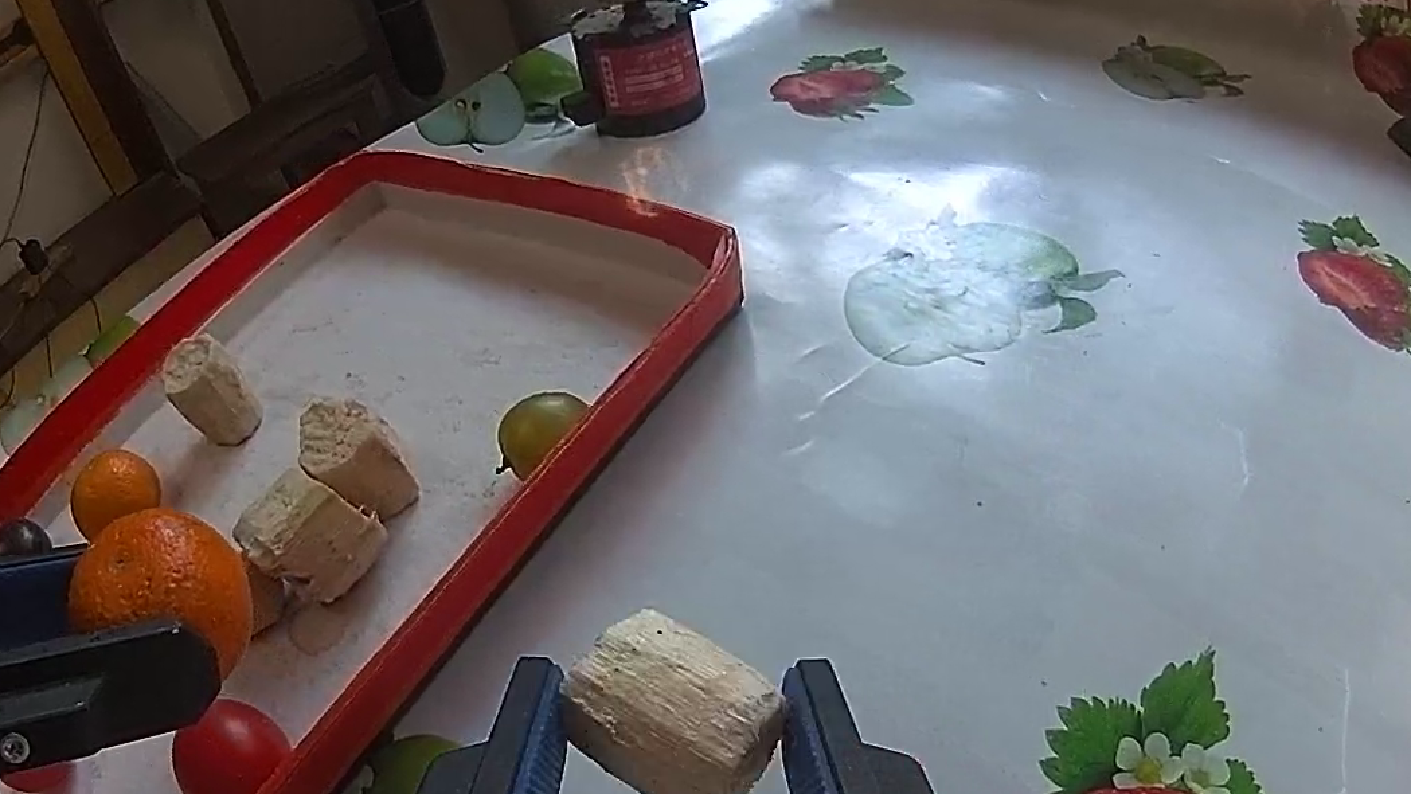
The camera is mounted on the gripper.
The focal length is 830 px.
[request] the depth at the rough beige chunk at <657, 706> (cm)? A rough figure will do.
[reply] 11
[request] I need the width of the rough beige chunk at <657, 706>. In cm, please. A rough figure will do.
[reply] 3
[request] What's the depth of the orange at <157, 560> in this frame (cm)? A rough figure will do.
[reply] 12
